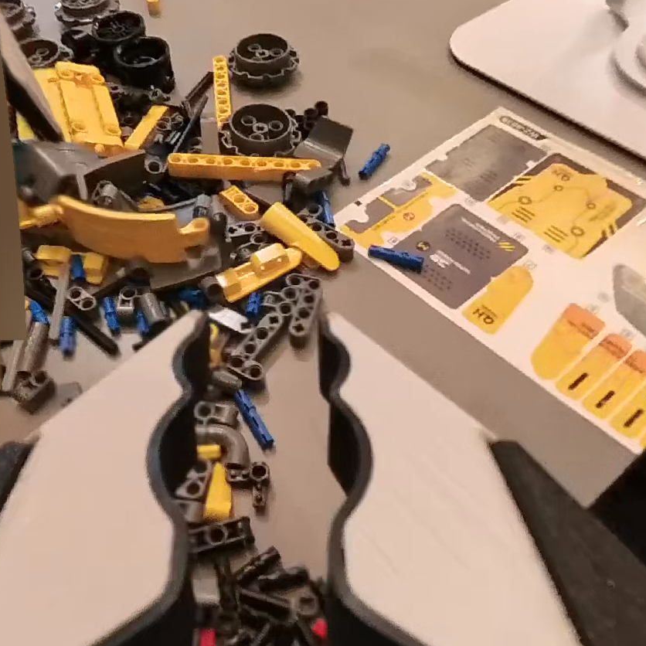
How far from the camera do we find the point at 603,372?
0.802 feet

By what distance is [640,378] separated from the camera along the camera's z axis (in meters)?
0.24

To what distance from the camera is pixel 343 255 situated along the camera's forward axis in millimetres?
275

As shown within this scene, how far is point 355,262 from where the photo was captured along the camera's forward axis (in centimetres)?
27.8

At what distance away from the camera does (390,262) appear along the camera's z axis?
27.8 cm

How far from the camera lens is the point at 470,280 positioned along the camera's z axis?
27.2cm
